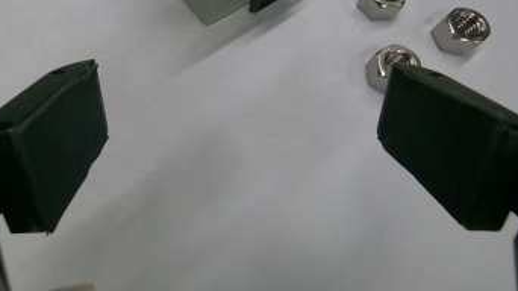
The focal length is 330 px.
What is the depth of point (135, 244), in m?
0.132
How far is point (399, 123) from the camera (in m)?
0.088
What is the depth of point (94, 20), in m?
0.170
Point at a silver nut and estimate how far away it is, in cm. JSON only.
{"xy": [394, 53], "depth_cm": 15.8}
